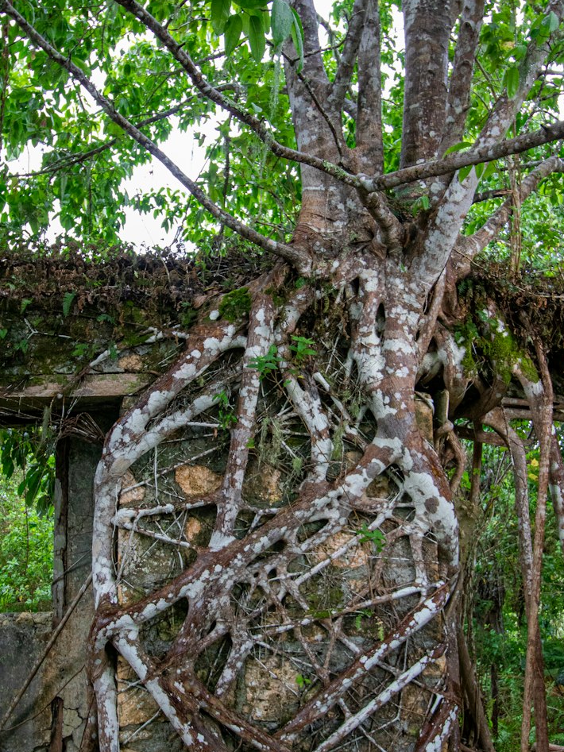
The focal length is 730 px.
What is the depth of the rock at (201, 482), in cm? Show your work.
Edges: (174, 479), (222, 479)
Physical size: about 20.9 cm
Size in pixels = 222 - 174 = 48 px
Distance = focal length * physical size / size in pixels = 730 * 20.9 / 48 = 317.9 cm
